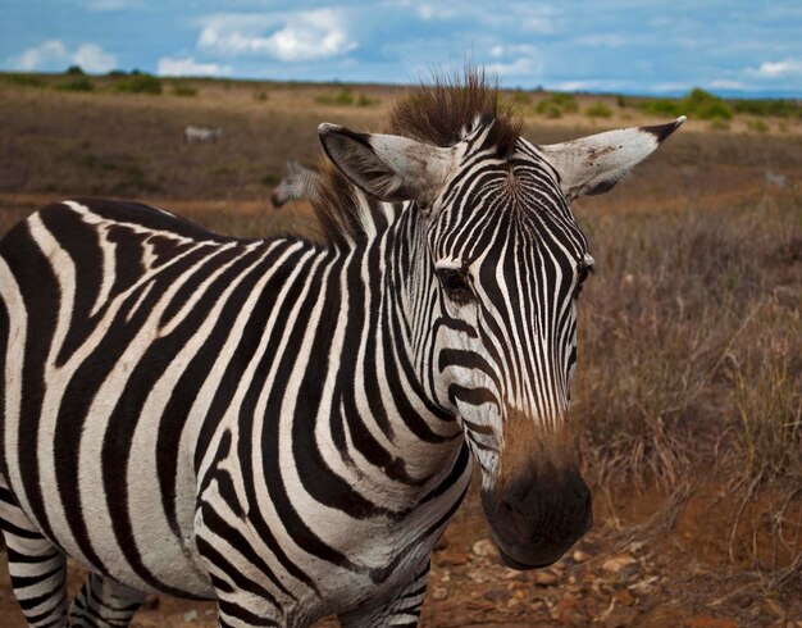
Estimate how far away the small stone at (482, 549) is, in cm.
547.7
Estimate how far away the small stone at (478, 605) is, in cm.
500.4
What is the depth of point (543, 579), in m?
5.117
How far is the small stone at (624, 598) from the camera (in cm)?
488.7
